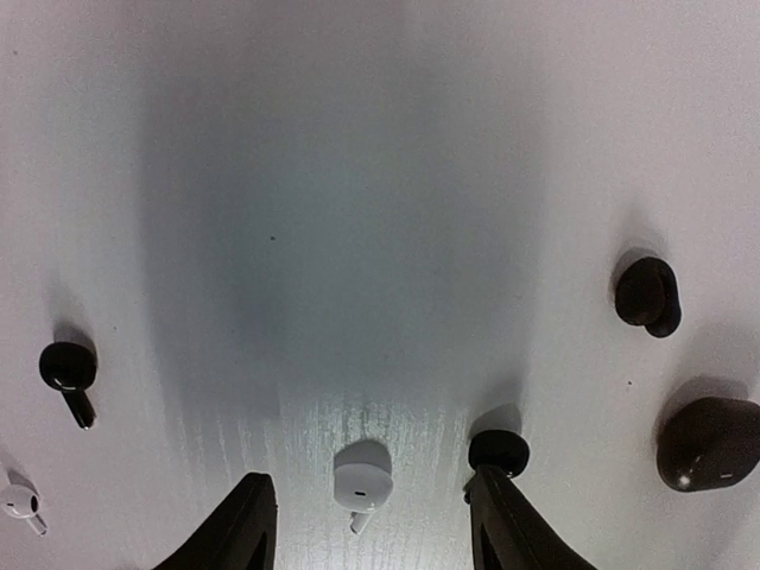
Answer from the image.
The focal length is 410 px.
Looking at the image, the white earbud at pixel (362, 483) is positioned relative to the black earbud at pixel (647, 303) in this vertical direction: down.
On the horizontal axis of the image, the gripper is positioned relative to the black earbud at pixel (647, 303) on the left.
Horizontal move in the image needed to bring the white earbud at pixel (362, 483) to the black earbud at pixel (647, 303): right.
